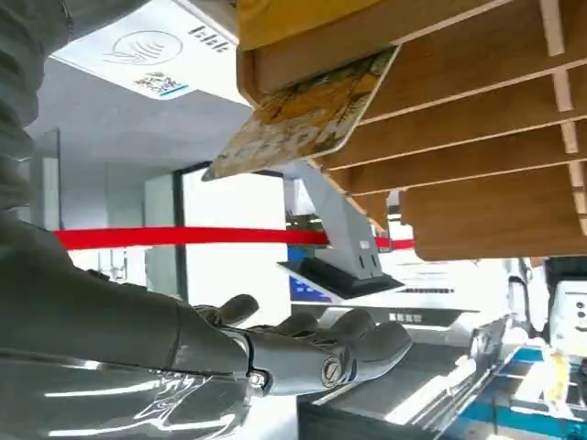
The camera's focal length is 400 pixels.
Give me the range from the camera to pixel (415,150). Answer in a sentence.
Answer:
From the lens, pixel (415,150) is about 0.173 m away.
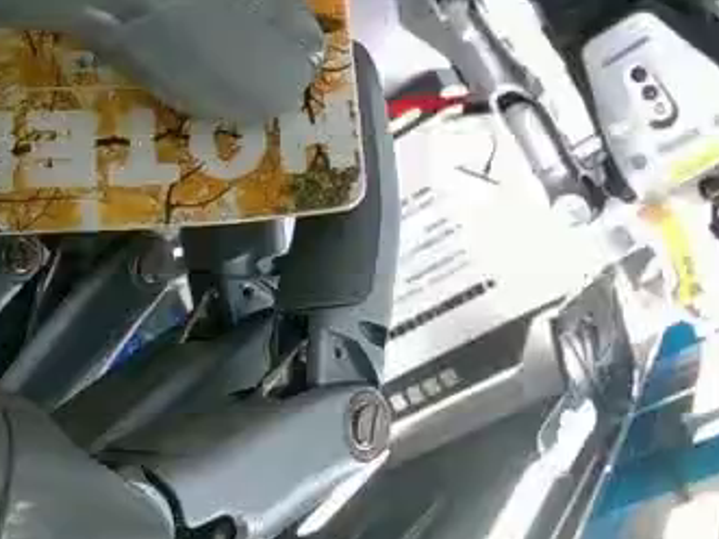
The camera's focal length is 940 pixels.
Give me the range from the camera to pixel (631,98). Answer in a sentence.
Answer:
From the lens, pixel (631,98) is about 1.987 m away.
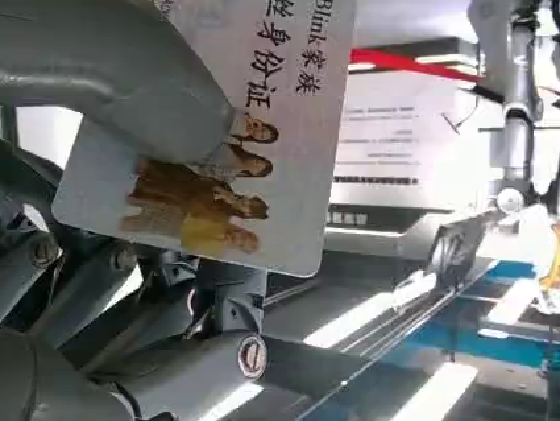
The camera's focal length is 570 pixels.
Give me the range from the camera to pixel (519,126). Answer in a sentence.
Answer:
From the lens, pixel (519,126) is about 2.095 m away.
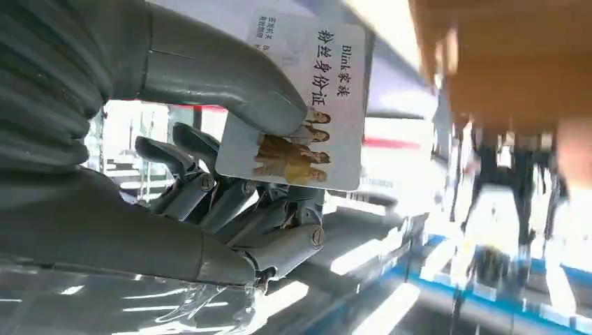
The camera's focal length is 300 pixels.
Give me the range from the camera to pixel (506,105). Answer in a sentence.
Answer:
From the lens, pixel (506,105) is about 0.194 m away.
